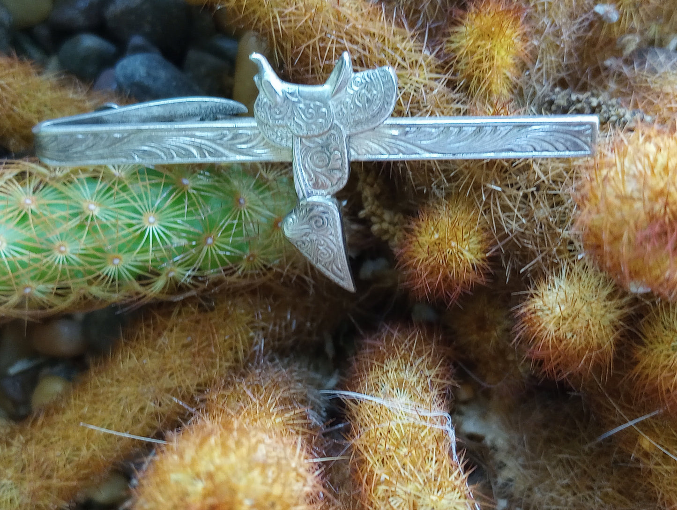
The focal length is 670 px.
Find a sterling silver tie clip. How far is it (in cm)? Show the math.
Location: (305, 142)
Edges: (37, 138), (593, 142)
Size in the image = √((593 − 37)² + (142 − 138)²) = 556 px
Actual size ≈ 6.5 cm
Distance = focal length × actual size / size in the image = 670 × 6.5 / 556 = 7.8 cm
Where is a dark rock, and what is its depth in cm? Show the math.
Location: (152, 78)
Edges: (115, 70), (202, 90)
Size in the image = √((202 − 115)² + (90 − 70)²) = 89 px
Actual size ≈ 1.2 cm
Distance = focal length × actual size / size in the image = 670 × 1.2 / 89 = 9.0 cm
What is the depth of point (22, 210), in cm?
8.1
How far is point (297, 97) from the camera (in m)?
0.08
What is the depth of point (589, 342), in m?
0.08
